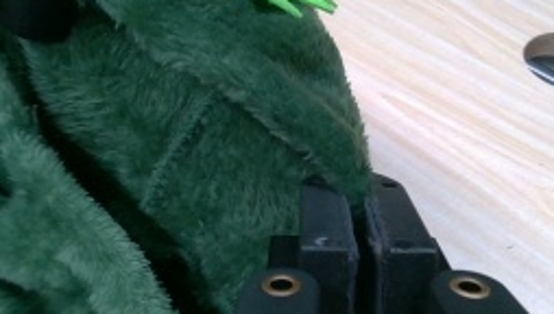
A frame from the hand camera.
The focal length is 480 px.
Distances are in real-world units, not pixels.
Measured point to point, the spot at pixel (38, 33) and the spot at pixel (223, 75) are 0.05 m apart.
The spot at pixel (441, 197) is at a depth of 0.22 m.
As far as I can tell, the spot at pixel (38, 33) is 0.10 m from the camera.
From the viewpoint of this photo, the spot at pixel (169, 129) is 0.12 m away.
The distance from the camera to the spot at pixel (212, 280) comes out to 0.11 m.
